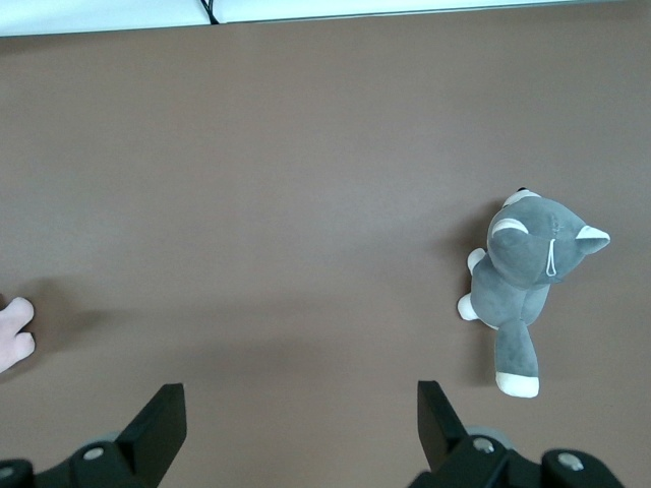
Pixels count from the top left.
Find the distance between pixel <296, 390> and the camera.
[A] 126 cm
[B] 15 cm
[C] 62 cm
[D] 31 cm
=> C
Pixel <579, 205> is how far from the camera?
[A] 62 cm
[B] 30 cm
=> A
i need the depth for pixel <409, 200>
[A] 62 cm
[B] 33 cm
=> A
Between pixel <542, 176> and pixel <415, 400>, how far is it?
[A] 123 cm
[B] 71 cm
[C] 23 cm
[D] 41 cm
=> D
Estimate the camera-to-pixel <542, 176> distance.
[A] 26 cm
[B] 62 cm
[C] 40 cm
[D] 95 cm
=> B
